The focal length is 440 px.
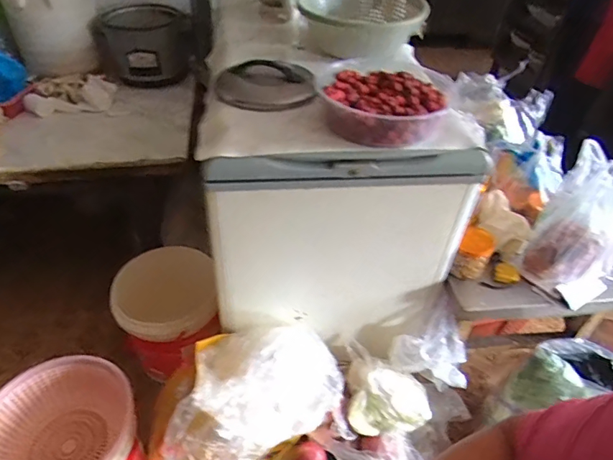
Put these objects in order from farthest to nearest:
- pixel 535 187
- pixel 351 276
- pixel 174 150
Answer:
pixel 535 187 → pixel 174 150 → pixel 351 276

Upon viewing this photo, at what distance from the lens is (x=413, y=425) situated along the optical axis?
1218 millimetres

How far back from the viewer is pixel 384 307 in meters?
1.266

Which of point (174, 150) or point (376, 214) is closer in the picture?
point (376, 214)

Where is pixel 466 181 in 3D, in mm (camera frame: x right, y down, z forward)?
(367, -111, 1013)

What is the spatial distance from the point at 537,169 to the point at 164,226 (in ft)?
4.353

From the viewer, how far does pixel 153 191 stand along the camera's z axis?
1467mm

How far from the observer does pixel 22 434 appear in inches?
42.54

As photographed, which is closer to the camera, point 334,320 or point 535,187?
point 334,320

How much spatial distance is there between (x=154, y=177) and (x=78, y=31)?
628 millimetres

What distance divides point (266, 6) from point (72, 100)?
729 mm

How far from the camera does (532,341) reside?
55.23 inches

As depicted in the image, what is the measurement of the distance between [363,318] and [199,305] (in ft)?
1.830

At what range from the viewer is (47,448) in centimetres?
108.1

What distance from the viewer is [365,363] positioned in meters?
1.252

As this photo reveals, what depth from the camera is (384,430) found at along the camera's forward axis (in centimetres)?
121.4

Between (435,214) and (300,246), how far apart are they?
33.4 cm

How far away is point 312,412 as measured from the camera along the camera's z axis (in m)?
1.006

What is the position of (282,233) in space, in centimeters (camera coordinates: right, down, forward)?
(-5.6, 0.9, 101.1)

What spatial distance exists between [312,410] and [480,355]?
3.449 feet

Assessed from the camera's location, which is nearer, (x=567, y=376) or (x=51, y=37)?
(x=567, y=376)

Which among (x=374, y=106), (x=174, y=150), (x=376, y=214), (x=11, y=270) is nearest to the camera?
(x=374, y=106)

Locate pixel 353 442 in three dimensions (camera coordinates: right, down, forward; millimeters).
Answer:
(129, 580, 1210)
